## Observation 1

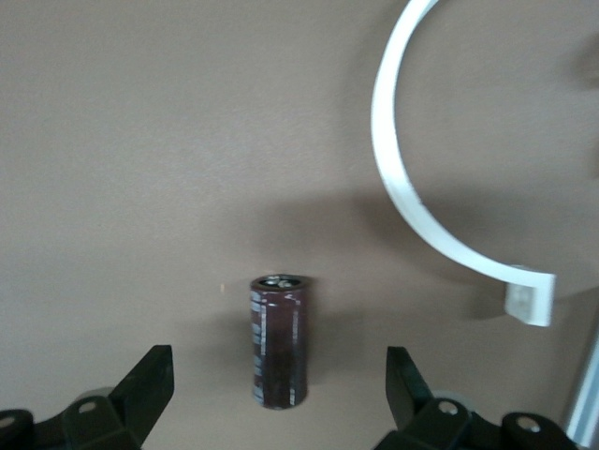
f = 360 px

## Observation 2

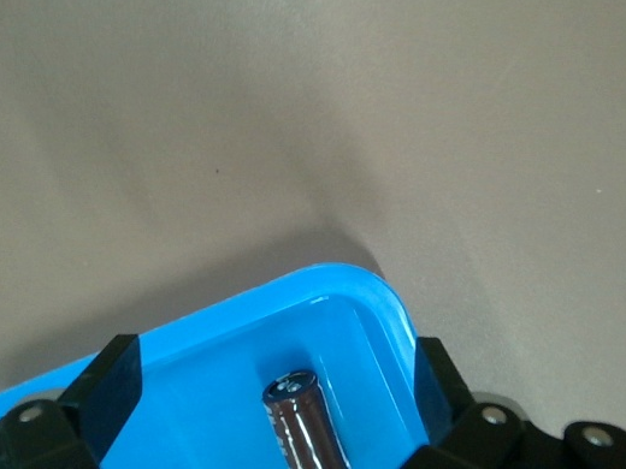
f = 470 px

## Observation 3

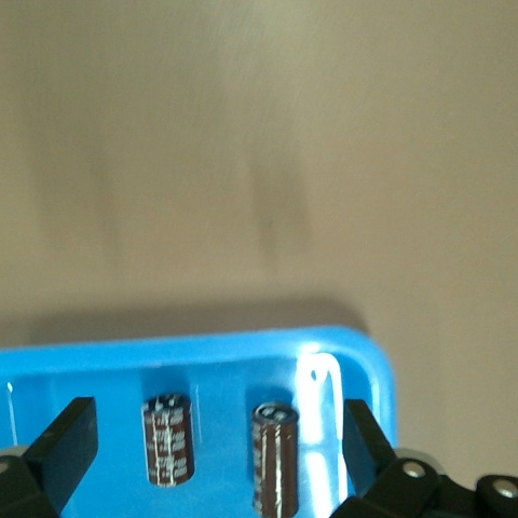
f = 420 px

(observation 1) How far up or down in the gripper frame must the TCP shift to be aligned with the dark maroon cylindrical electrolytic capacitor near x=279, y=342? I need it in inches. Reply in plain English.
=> 0.2 in up.
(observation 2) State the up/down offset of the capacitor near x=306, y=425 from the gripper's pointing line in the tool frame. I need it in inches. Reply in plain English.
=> 2.2 in down relative to the gripper axis.
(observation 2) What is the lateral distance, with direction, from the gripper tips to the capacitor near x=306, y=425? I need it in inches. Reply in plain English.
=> Roughly 0.4 in right for the capacitor near x=306, y=425.
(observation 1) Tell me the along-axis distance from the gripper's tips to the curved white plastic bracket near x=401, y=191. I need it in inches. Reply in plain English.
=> The curved white plastic bracket near x=401, y=191: 0.3 in.
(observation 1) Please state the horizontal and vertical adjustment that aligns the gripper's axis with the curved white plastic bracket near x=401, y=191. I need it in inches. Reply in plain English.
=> Approximately 2.2 in right and 3.1 in up.
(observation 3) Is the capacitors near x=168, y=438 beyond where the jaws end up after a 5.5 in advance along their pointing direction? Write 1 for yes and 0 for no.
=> 0
